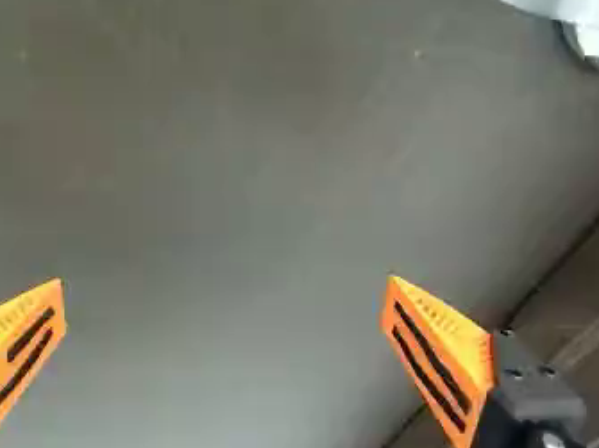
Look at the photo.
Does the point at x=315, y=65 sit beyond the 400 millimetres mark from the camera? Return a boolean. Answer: False
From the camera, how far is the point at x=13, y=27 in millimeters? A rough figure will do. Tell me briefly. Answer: Estimated at 123 millimetres.
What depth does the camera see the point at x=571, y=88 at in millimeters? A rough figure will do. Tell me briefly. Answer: Looks like 199 millimetres.
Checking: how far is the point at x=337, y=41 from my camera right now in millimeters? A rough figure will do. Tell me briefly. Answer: 158 millimetres.
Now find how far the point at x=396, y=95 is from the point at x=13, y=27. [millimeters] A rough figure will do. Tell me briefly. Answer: About 145 millimetres.
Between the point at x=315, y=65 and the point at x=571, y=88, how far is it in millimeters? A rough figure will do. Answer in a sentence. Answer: That's roughly 112 millimetres.
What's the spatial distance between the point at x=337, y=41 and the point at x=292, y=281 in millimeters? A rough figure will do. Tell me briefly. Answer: About 132 millimetres, straight-line.
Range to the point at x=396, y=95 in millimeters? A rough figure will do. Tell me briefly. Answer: Approximately 180 millimetres.
